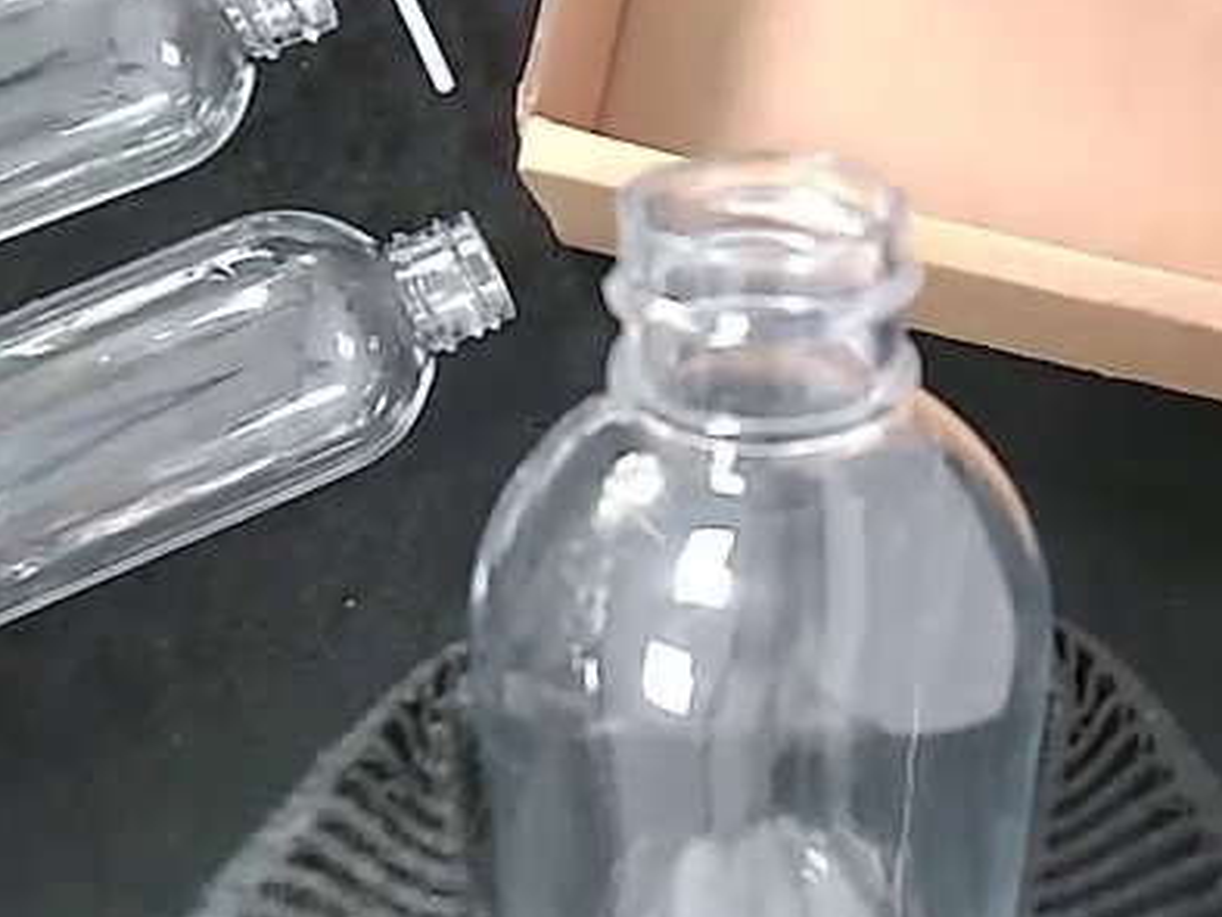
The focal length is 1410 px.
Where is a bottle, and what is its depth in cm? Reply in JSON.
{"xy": [178, 393], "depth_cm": 21.3}
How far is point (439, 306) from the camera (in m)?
0.22
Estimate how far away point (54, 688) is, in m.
0.23
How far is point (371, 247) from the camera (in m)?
0.22
